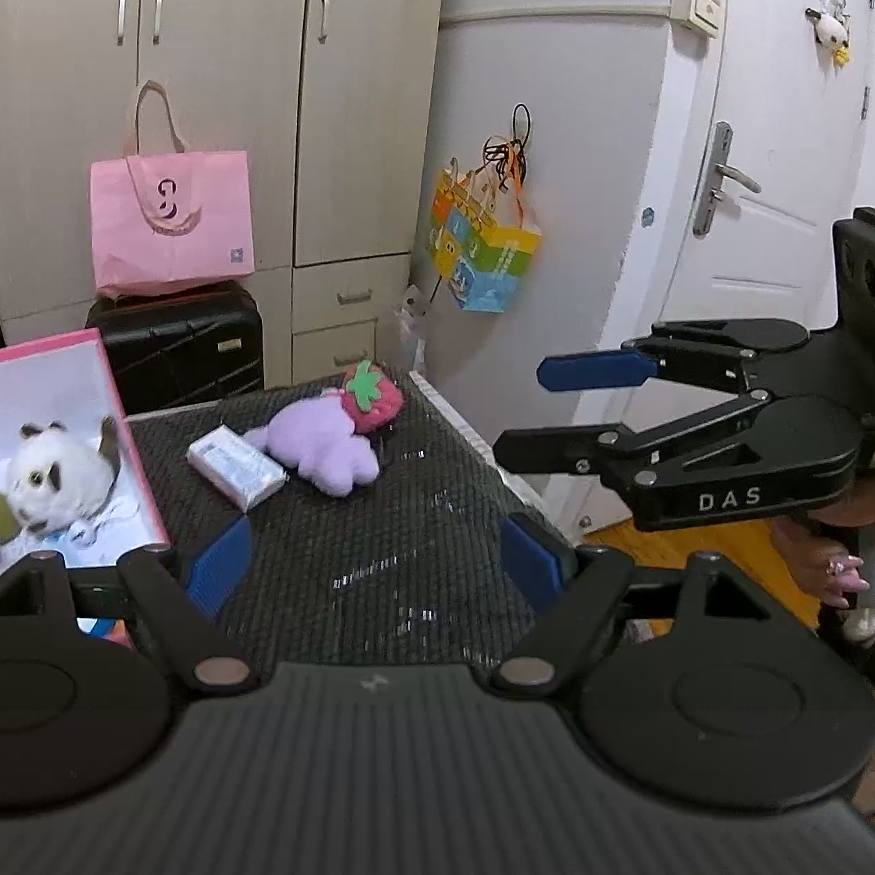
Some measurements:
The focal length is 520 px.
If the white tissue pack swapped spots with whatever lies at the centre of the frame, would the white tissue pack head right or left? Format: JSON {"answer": "right"}
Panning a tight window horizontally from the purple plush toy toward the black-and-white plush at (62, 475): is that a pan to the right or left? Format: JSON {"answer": "left"}
